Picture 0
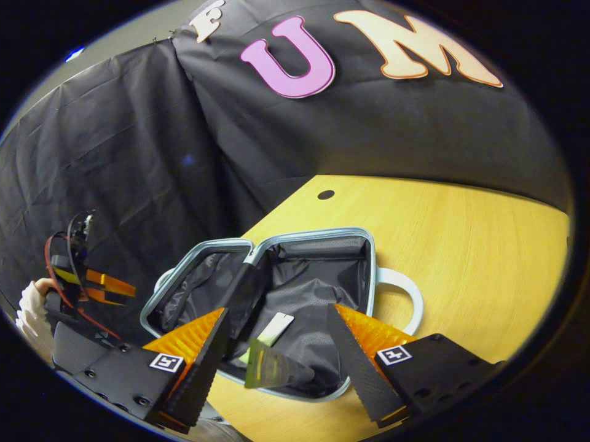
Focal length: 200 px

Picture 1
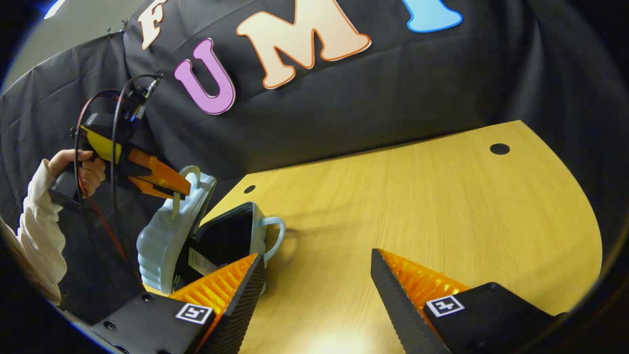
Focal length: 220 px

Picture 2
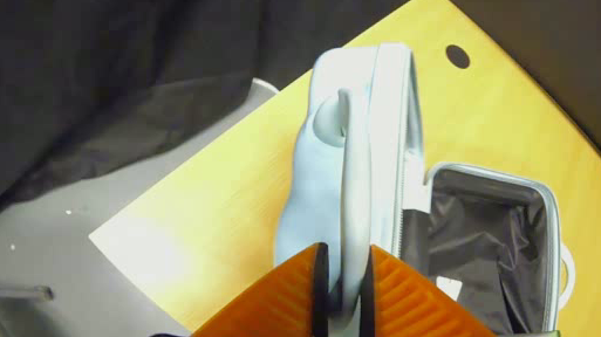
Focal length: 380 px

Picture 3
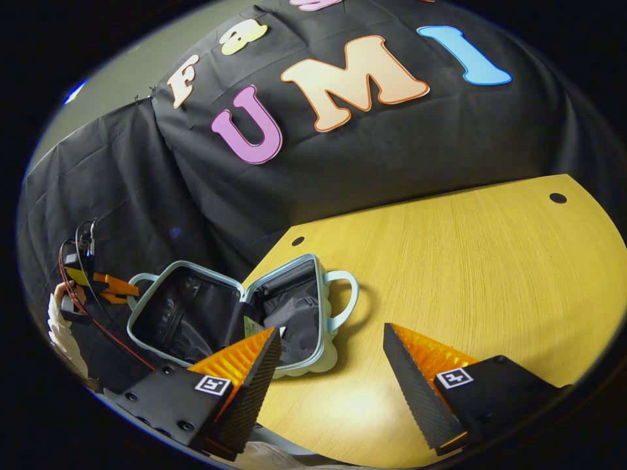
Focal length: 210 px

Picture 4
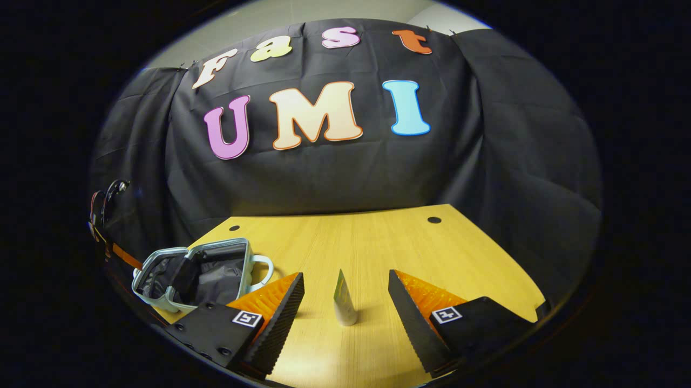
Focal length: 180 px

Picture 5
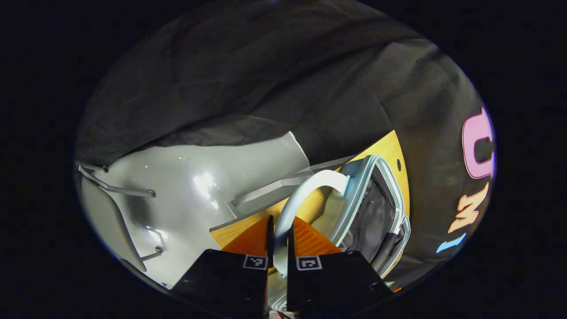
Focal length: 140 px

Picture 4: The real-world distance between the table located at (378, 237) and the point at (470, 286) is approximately three hundred sixty-one millimetres.
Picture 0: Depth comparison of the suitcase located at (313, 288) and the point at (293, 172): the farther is the point at (293, 172).
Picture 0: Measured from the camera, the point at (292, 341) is two hundred fifty-six millimetres away.
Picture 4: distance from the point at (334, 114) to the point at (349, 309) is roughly seven hundred forty-seven millimetres
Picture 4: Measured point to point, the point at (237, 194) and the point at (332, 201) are four hundred eighty millimetres apart.
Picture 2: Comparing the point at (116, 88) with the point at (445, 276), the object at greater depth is the point at (116, 88).
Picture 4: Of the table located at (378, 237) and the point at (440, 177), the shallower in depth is the table located at (378, 237).
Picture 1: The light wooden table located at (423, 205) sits four hundred forty-one millimetres from the camera.
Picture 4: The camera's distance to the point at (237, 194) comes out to seven hundred fifty-six millimetres.
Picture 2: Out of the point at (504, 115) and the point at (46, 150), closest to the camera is the point at (504, 115).
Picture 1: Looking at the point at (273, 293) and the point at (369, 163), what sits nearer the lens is the point at (273, 293).
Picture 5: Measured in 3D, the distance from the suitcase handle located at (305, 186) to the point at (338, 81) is six hundred fifty-six millimetres.
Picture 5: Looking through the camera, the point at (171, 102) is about two hundred seventy-six millimetres away.
